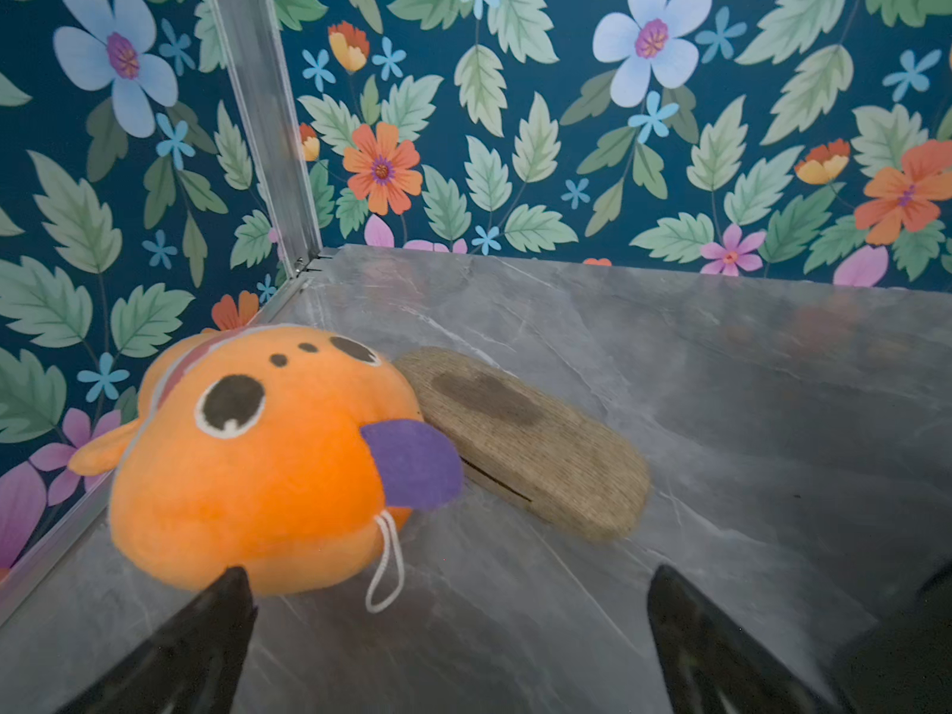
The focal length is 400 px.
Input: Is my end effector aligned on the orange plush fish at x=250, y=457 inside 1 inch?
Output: no
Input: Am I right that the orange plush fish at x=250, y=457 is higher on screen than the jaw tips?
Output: yes
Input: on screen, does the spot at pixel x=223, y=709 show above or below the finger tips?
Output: below
